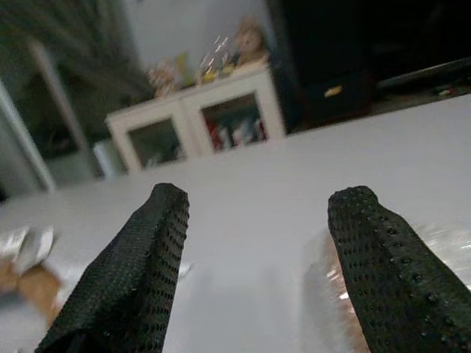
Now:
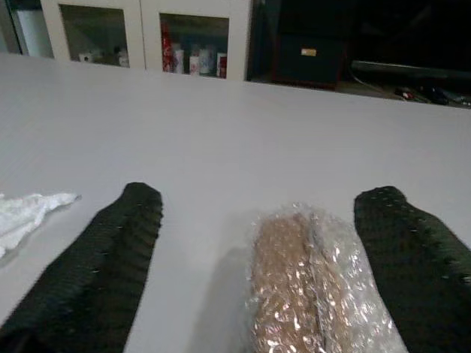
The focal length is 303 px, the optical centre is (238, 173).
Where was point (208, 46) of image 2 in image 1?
[245, 118]
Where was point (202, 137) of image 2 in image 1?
[260, 194]
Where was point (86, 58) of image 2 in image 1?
[152, 161]
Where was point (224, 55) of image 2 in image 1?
[260, 120]
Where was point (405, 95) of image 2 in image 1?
[446, 91]
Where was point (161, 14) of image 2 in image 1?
[201, 110]
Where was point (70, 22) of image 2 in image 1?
[137, 139]
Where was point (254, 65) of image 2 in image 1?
[289, 118]
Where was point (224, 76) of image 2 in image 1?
[265, 138]
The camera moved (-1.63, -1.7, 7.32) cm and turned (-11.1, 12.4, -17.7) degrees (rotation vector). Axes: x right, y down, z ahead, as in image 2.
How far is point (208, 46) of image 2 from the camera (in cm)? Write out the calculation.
Match in image 1: (245, 118)
Lens distortion: small
Corrected for the turn = (245, 118) rotated by (11.1, -12.4, 17.7) degrees = (205, 49)
Parallax in x = 205 - 208 = -3 px, too small to triangulate
Depth by eye ≈ 105.0 cm
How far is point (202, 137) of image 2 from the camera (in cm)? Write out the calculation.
Match in image 1: (260, 194)
Lens distortion: small
Corrected for the turn = (260, 194) rotated by (11.1, -12.4, 17.7) degrees = (196, 131)
Parallax in x = 196 - 202 = -6 px, too small to triangulate
Depth by eye ≈ 36.2 cm
